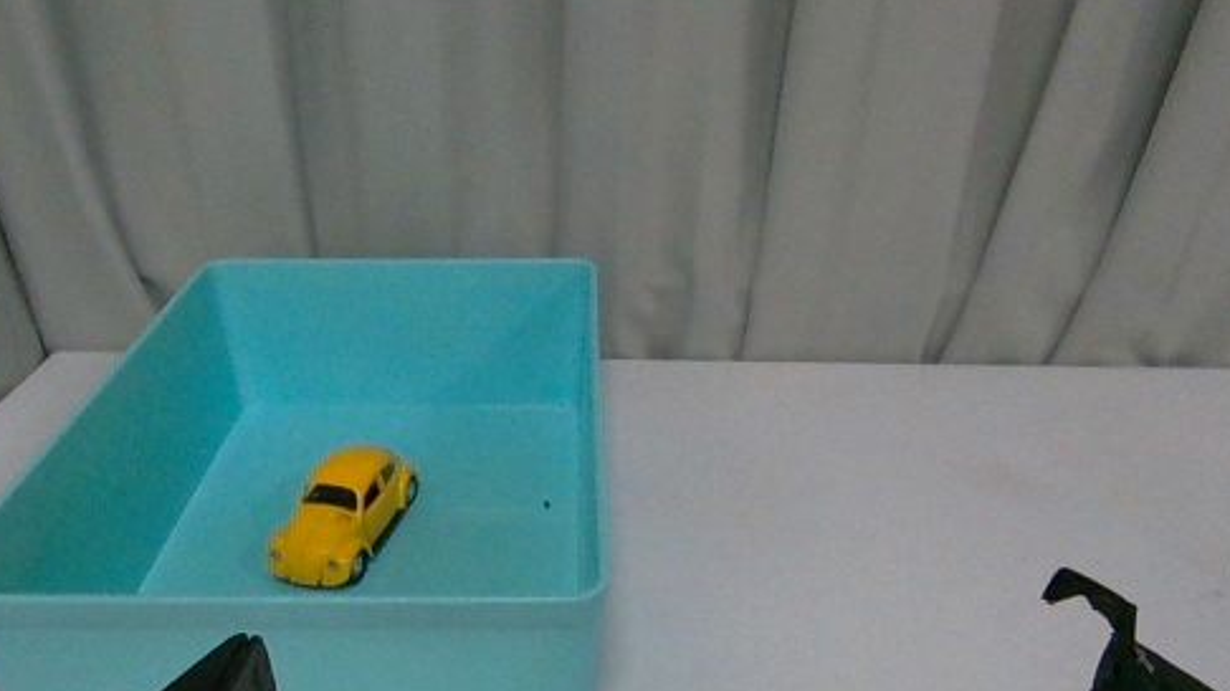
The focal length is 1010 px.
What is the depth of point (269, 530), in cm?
53.4
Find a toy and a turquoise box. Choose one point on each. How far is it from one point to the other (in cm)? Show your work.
Toy: at (360, 489), depth ≈ 49.0 cm
Turquoise box: at (120, 560), depth ≈ 47.7 cm
Gap in the image plane ≈ 11.7 cm
Depth gap = 49.0 - 47.7 = 1.3 cm
Straight-line distance = √(gap in the image plane² + depth gap²) = √(11.7² + 1.3²) = 11.8 cm
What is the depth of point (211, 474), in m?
0.58
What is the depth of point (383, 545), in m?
0.52
